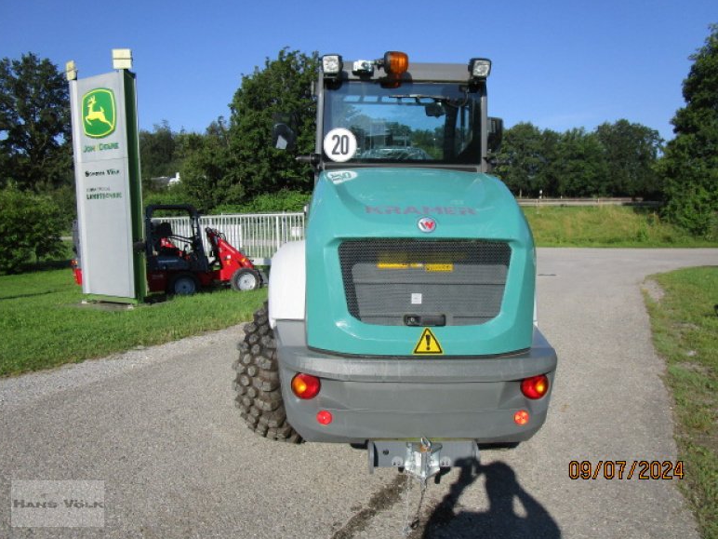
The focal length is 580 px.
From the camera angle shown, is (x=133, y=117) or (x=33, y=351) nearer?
(x=33, y=351)

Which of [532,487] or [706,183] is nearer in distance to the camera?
[532,487]

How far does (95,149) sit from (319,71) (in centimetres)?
756

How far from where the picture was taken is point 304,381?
325 centimetres

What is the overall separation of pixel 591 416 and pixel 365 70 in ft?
11.5

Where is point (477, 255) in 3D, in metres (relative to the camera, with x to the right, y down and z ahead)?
(0.68, -0.08, 3.36)

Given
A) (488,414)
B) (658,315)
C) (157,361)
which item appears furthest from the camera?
(658,315)

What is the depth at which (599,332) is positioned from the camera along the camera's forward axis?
8.65 meters

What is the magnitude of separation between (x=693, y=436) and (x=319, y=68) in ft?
13.9

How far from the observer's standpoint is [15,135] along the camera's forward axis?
6379 centimetres

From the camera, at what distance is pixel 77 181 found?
11.0 meters

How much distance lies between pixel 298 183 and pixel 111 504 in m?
31.2

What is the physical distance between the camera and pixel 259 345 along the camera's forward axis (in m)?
4.03

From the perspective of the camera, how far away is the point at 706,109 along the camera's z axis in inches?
1365

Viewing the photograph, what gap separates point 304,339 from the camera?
3415 millimetres

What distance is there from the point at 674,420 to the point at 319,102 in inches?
158

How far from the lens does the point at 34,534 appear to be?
126 inches

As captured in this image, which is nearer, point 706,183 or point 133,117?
point 133,117

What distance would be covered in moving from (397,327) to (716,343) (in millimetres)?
6120

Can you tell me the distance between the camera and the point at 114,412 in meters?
5.03

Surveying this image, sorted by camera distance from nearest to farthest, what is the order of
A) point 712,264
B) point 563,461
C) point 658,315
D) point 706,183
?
point 563,461 < point 658,315 < point 712,264 < point 706,183

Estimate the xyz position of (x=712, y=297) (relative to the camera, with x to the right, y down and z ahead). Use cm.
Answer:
(693, 55, 1139)

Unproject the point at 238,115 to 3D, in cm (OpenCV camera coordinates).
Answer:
(-715, -911, 3462)
